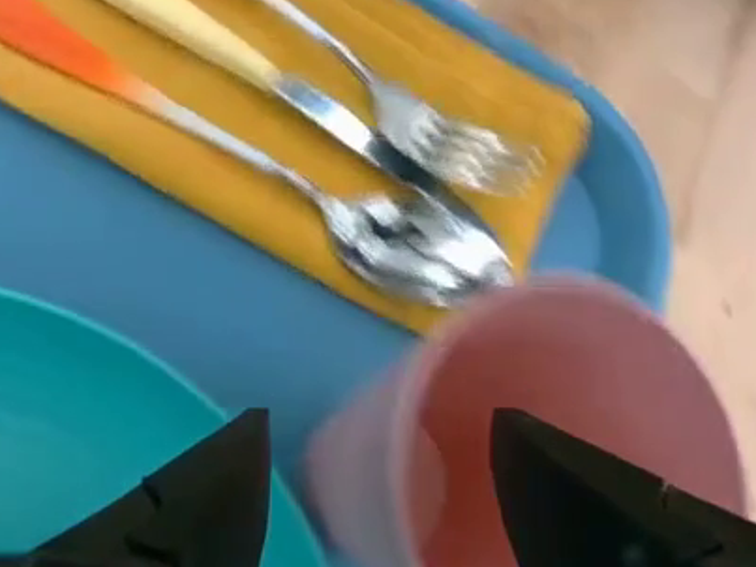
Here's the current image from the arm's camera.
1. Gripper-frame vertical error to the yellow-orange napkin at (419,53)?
In the gripper's own frame, the vertical correction needed to align with the yellow-orange napkin at (419,53) is 7.3 cm up.
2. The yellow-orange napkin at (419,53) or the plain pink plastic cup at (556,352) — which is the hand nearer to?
Between the plain pink plastic cup at (556,352) and the yellow-orange napkin at (419,53), the end-of-arm tool is nearest to the plain pink plastic cup.
